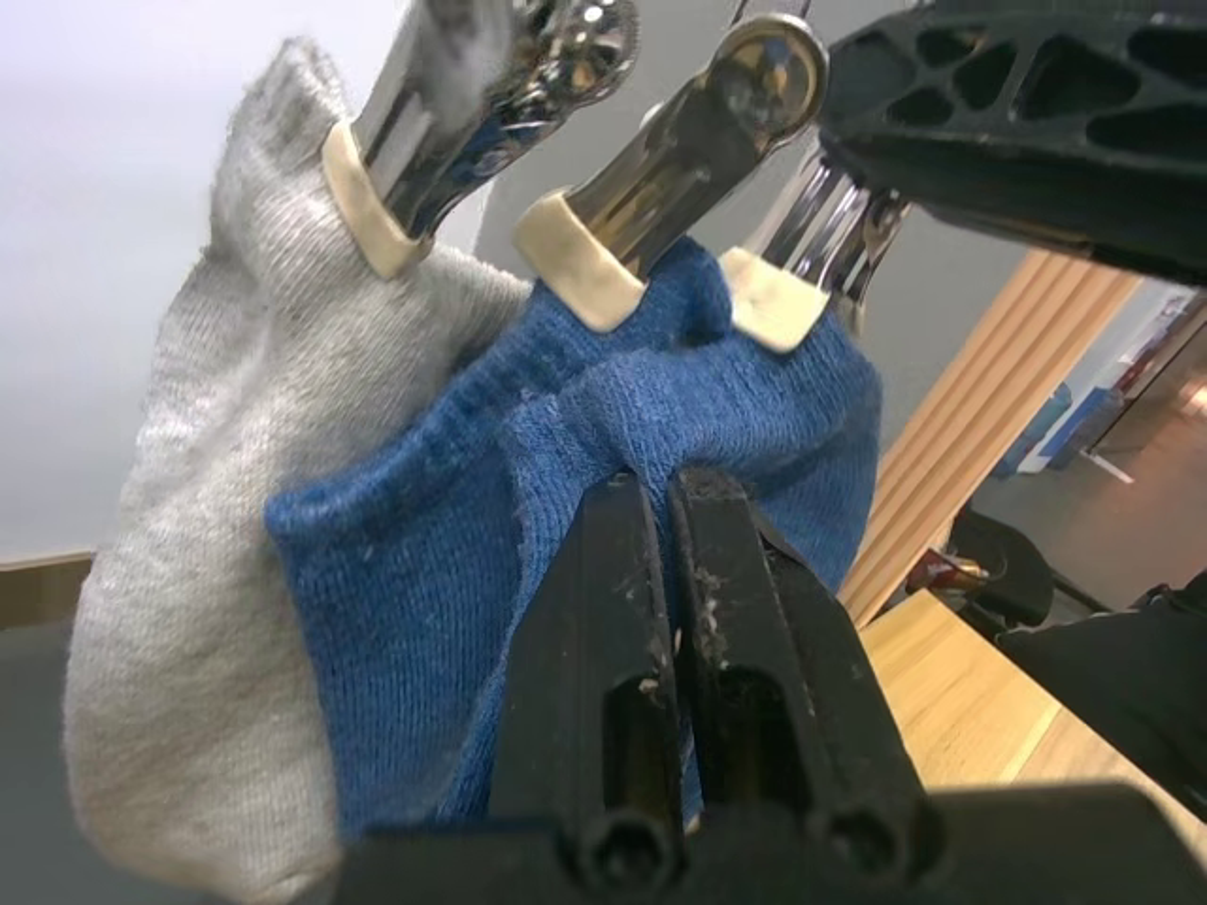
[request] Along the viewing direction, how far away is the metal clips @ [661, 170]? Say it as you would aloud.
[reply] Eleven centimetres
